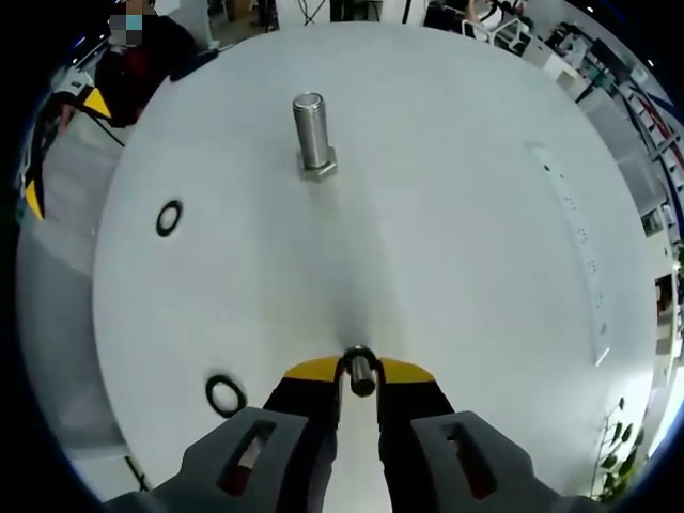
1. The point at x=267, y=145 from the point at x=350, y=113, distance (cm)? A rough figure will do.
About 8 cm apart.
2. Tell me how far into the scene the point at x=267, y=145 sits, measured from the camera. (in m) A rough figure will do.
Maybe 0.17 m.
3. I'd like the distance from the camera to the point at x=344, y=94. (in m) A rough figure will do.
Its depth is about 0.20 m.
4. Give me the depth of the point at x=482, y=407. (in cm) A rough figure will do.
12 cm or so.
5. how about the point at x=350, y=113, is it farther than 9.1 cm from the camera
Yes
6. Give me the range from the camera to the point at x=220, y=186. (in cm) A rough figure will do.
The point at x=220, y=186 sits about 16 cm away.
